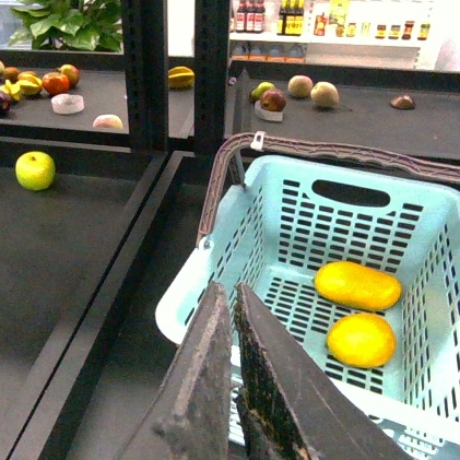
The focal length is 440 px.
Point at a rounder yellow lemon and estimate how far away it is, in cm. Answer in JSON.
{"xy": [361, 339], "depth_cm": 54.4}
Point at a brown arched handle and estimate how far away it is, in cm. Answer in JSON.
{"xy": [358, 157], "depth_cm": 40.8}
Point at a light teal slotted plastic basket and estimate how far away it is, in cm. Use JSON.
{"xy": [271, 222], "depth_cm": 68.9}
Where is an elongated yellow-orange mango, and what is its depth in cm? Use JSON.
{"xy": [358, 286], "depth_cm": 61.6}
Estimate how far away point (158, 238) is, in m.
0.78
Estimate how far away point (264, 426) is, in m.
0.07
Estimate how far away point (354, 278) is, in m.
0.62
